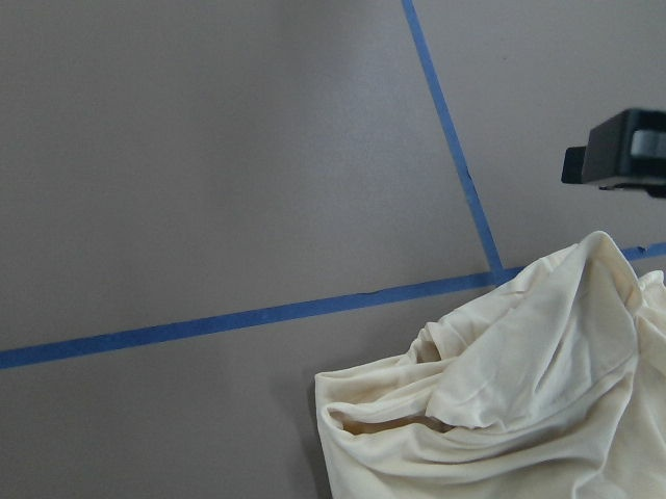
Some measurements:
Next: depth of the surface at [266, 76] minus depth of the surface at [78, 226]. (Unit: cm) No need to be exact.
6 centimetres
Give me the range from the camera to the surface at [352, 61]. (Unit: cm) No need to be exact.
38 centimetres
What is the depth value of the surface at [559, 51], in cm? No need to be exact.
43 centimetres
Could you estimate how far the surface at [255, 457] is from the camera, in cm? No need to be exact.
27 centimetres
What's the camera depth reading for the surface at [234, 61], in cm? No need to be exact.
36 centimetres
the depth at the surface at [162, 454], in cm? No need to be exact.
27 centimetres
